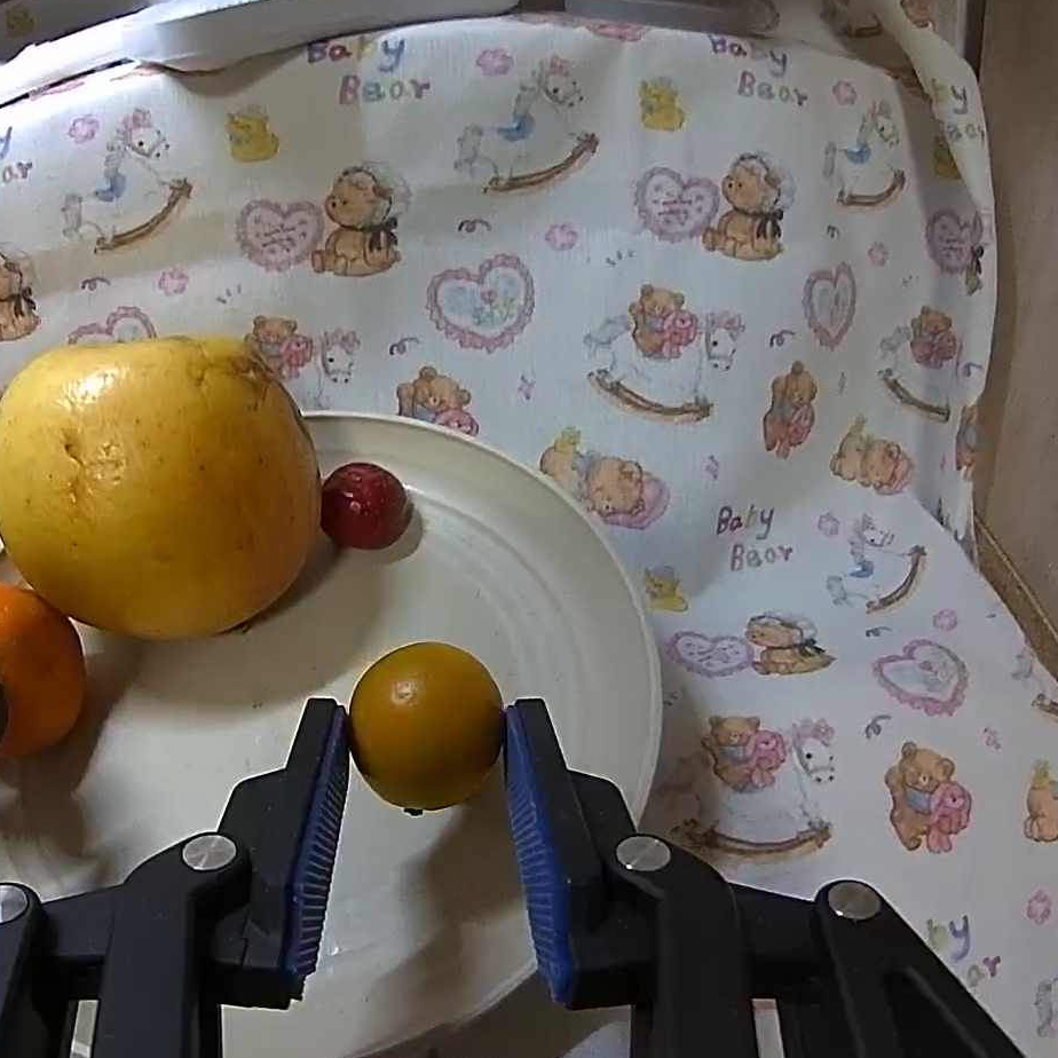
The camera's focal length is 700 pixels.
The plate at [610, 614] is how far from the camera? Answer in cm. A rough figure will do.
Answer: 17 centimetres, roughly.
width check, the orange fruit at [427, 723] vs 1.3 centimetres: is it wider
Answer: Yes
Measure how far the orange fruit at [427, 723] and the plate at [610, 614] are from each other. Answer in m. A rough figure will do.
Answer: About 0.07 metres.
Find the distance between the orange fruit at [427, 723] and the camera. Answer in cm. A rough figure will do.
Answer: 11 centimetres.
